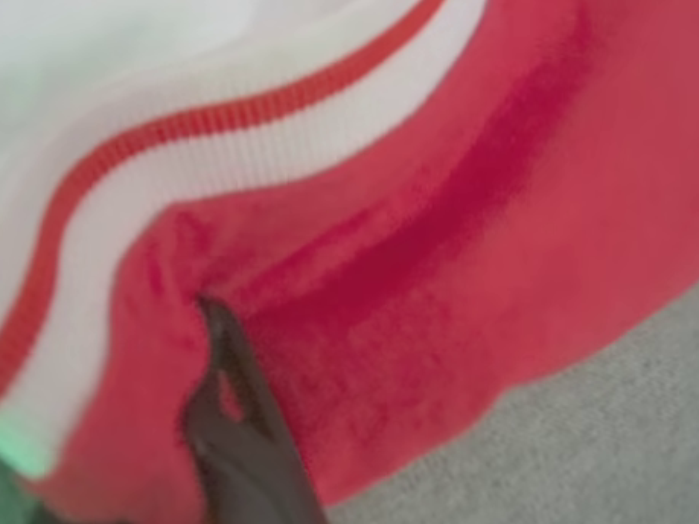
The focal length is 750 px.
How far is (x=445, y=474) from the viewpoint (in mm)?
123

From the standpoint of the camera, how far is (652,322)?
14.8 centimetres

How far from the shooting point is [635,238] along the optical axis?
0.139 meters

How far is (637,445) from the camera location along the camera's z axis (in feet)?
0.491

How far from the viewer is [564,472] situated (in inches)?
5.46

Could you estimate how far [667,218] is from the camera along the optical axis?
0.144 metres

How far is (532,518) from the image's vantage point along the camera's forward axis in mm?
136
